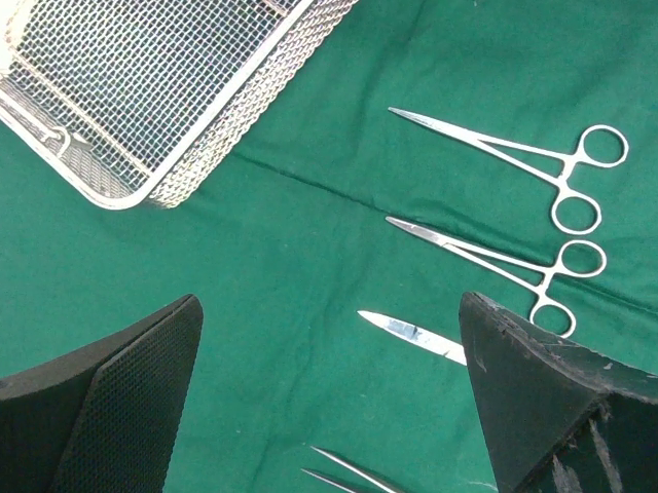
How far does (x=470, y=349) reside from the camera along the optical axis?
0.137m

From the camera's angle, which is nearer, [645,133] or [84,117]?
[645,133]

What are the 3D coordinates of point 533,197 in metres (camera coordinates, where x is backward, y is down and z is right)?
(-0.296, -0.033, 0.137)

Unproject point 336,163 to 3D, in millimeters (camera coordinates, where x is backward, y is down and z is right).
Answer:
(-315, -59, 5)

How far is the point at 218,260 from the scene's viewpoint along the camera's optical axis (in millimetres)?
323

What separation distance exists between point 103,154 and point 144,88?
5.9 centimetres

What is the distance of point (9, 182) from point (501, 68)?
0.382 meters

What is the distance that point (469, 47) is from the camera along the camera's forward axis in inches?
12.06

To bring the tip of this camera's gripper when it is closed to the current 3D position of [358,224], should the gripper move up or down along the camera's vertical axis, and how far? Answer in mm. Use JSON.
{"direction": "up", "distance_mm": 35}

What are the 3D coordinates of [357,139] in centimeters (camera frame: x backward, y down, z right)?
(-31.4, -7.6, 2.0)

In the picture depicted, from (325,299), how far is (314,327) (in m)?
0.021

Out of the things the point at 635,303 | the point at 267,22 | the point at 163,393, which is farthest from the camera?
the point at 267,22

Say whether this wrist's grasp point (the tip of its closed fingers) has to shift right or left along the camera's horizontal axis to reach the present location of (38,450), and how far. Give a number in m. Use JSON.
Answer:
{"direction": "left", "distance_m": 0.044}

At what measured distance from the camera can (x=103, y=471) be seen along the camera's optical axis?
0.084 meters

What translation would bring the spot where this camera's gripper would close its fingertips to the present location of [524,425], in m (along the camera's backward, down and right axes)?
(0.051, 0.021, 0.043)

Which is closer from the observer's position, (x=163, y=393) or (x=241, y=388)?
(x=163, y=393)

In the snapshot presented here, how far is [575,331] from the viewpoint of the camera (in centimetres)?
28.8

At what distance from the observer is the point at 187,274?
0.326 metres

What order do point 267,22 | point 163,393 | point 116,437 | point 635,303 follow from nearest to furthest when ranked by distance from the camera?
point 116,437
point 163,393
point 635,303
point 267,22

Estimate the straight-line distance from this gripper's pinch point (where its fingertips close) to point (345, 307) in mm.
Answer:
162

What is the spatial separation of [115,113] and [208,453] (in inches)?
10.35

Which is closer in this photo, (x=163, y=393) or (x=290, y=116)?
(x=163, y=393)

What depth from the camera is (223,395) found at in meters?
0.317

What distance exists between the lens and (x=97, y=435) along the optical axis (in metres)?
0.082

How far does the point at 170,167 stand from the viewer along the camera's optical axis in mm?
262

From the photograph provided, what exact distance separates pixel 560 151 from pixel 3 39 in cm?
43.6

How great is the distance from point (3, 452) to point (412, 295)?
26.5cm
